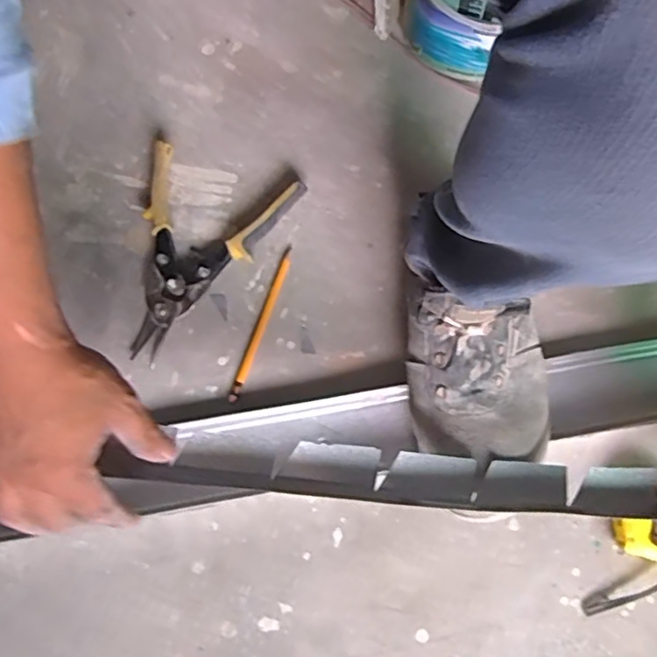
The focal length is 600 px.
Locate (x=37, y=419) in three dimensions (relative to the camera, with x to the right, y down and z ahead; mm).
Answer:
(-172, 52, 394)

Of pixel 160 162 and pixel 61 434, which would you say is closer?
pixel 61 434

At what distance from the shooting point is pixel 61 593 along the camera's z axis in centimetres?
58.0

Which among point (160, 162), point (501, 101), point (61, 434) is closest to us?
point (501, 101)

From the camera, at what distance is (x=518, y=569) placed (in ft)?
1.803

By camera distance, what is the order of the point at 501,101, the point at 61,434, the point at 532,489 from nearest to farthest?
the point at 501,101, the point at 61,434, the point at 532,489

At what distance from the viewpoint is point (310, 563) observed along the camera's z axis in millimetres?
568

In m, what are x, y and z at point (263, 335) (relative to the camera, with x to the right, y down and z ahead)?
(-0.061, 0.004, 0.616)

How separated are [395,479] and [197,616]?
224 millimetres

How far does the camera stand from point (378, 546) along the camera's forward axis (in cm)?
56.6

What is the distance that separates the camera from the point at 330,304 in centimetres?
62.0

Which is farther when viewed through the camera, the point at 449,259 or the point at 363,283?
the point at 363,283

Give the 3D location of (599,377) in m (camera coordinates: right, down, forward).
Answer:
(0.288, 0.052, 0.603)

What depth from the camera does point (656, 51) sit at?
0.132 meters

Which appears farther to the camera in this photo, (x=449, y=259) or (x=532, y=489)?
(x=532, y=489)

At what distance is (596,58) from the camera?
0.493ft

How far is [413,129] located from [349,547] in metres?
0.453

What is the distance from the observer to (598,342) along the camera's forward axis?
0.590 metres

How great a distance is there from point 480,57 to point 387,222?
0.219 m

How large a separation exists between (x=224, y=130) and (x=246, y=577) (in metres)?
0.459

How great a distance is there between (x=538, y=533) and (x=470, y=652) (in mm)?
117

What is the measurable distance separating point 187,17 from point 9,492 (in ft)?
1.843

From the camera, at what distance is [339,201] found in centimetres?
64.8
